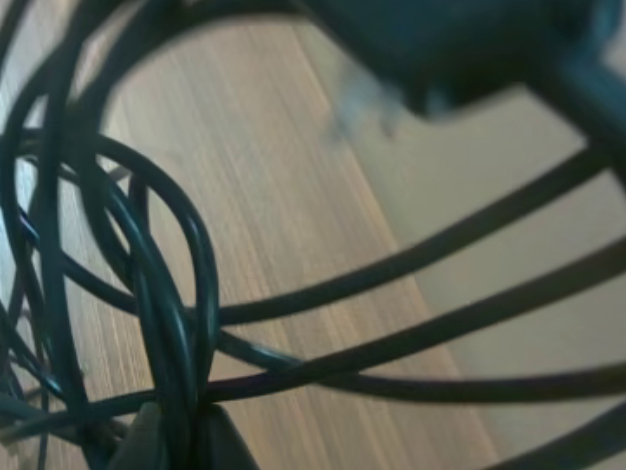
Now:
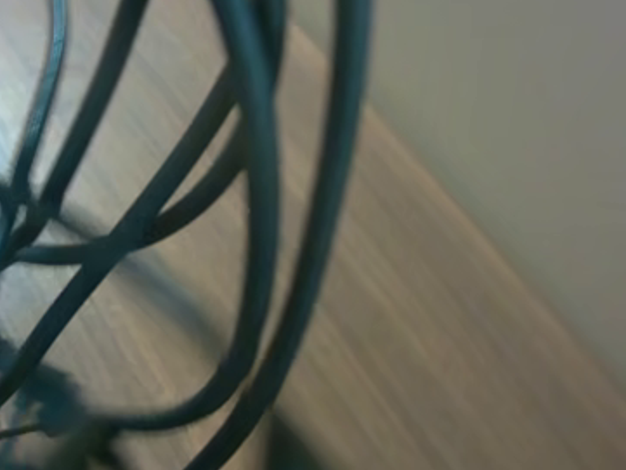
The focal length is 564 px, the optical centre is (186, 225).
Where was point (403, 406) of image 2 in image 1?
out of view
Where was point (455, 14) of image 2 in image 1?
[518, 227]
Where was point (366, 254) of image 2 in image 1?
[380, 417]
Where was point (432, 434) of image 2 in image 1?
out of view
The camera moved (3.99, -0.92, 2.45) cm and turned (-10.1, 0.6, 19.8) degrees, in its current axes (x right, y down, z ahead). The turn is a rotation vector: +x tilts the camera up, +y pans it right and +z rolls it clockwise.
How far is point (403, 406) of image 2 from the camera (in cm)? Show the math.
Same point in image 1: out of view, so can't triangulate
Estimated depth ≈ 40.0 cm
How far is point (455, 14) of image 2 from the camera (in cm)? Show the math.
Same point in image 1: (518, 227)
Lens distortion: small
Corrected for the turn = (518, 227) rotated by (10.1, -0.6, -19.8) degrees = (484, 13)
Disparity in x = 484 - 455 = 29 px
Pixels from centre = 484 - 186 = 298 px
Depth = (focal length × move right - pixels from centre × move ahead) / disparity = (564 × 3.99 - 298 × 2.45) / 29 = (2250.36 - 730.1) / 29 = 1520.26 / 29 = 52.4 cm
